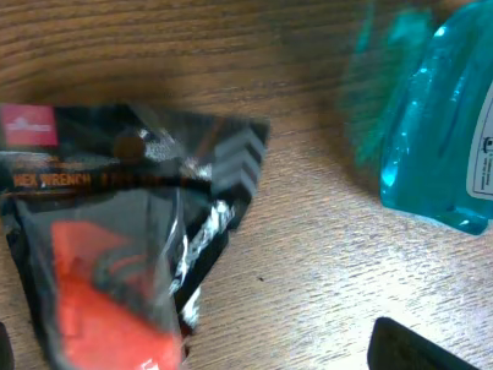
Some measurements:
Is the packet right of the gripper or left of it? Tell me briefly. From what I can see, left.
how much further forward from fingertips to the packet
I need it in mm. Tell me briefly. Something like 43 mm.
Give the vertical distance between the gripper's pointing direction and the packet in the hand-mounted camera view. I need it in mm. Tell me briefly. About 24 mm up.
